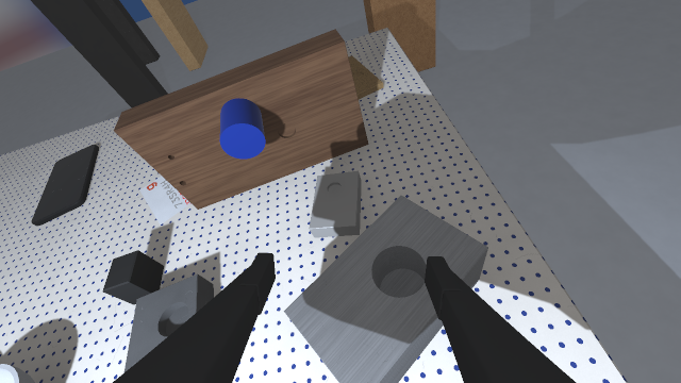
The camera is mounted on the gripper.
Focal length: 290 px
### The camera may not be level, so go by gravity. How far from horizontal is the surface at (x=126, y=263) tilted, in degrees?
~0°

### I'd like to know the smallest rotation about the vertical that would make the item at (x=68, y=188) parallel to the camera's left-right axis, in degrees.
~66°

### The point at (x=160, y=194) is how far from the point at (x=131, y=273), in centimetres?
~12.8 cm

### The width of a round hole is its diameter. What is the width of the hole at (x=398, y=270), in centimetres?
~3.4 cm

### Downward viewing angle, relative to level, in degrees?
~49°

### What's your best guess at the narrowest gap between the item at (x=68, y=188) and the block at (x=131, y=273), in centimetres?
~19.2 cm

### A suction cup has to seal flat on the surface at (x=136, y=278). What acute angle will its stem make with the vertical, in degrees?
~89°

